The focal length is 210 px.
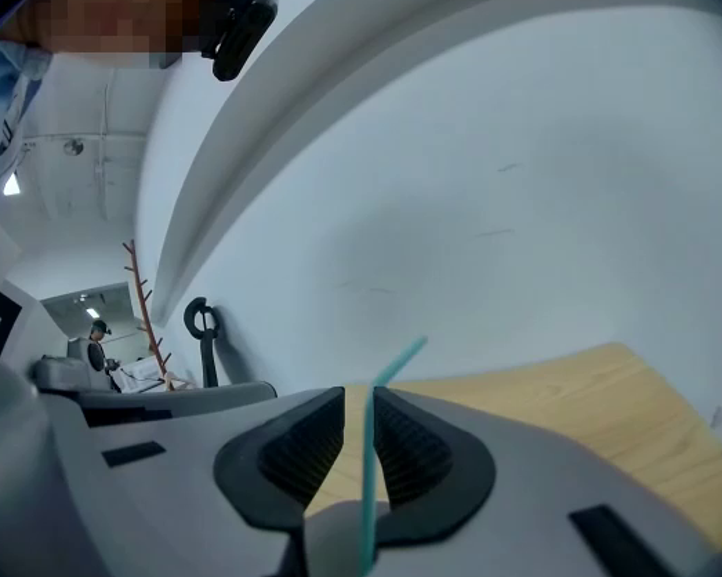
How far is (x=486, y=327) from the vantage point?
336mm

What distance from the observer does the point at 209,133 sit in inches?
16.11

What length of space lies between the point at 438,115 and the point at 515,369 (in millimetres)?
480

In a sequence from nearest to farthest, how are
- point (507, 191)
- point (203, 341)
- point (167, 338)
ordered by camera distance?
point (507, 191) < point (203, 341) < point (167, 338)

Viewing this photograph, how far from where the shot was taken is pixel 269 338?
0.679m

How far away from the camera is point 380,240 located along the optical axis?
1.341ft

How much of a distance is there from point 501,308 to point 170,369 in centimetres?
436.0

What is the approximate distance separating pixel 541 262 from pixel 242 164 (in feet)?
2.795

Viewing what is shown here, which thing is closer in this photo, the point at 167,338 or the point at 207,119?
the point at 207,119

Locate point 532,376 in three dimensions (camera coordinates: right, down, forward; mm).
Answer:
(301, 154, 291)

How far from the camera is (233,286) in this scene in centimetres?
74.6

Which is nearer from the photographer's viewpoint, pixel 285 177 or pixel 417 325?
pixel 417 325

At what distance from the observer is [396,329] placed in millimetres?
427

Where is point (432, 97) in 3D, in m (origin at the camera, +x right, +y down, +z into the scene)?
(0.135, -0.355, 0.294)

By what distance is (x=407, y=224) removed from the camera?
0.375 metres

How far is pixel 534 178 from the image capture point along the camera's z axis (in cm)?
25.1

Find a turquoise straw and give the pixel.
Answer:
[366,487]

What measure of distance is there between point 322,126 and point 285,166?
5.92 inches
